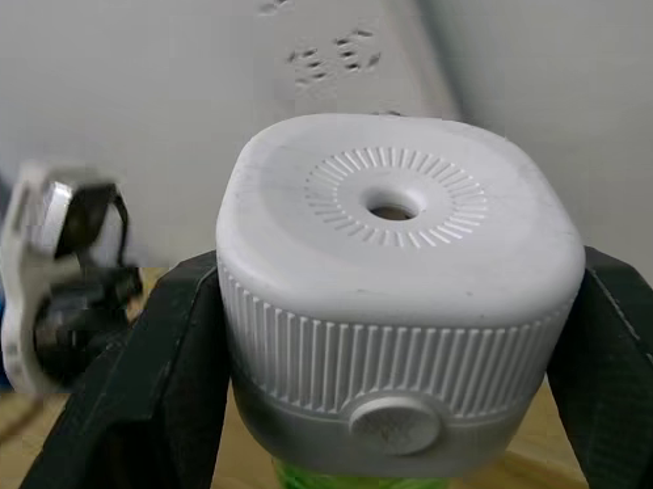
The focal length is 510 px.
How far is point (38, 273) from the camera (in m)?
0.251
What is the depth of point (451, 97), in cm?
24.5
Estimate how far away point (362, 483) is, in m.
0.087
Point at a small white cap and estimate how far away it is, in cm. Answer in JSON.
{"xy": [403, 256], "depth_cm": 7.2}
